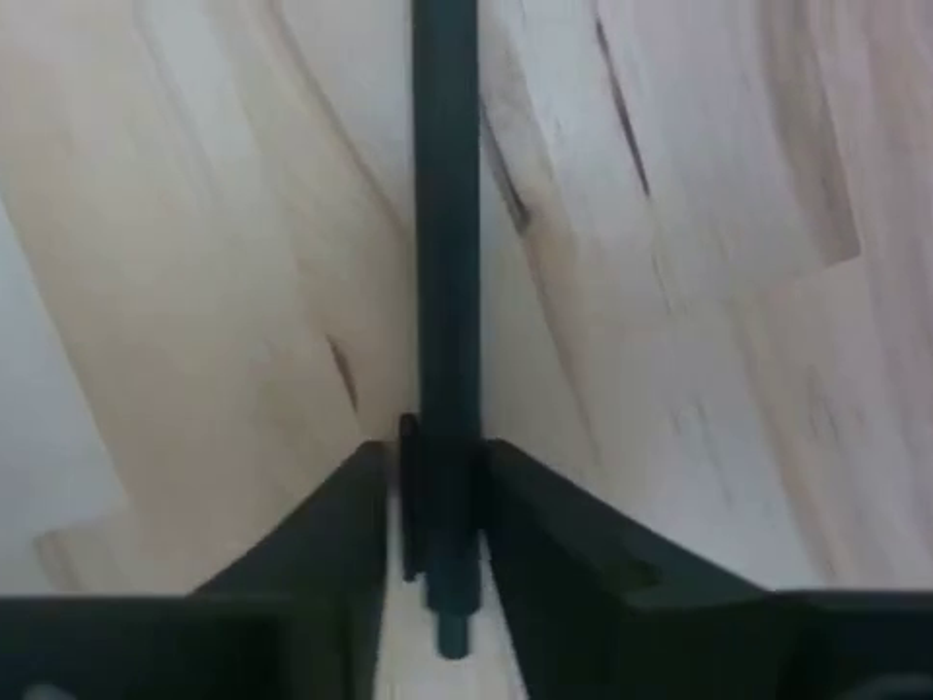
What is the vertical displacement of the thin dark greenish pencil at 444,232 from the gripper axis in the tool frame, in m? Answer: up 0.041 m
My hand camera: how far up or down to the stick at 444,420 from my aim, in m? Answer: up 0.015 m
